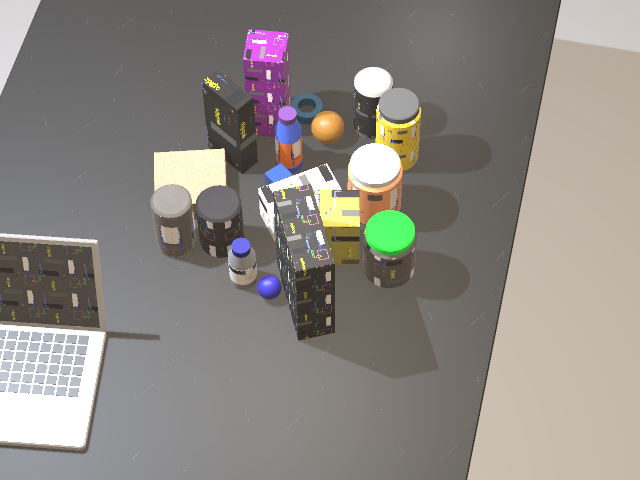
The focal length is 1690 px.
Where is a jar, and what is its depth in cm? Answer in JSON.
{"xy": [389, 249], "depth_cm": 265.9}
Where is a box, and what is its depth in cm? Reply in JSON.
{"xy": [305, 261], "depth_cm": 253.6}
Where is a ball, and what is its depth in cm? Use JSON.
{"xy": [269, 287], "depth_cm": 270.9}
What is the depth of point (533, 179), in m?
3.928
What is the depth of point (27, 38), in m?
3.054
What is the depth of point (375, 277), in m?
2.728
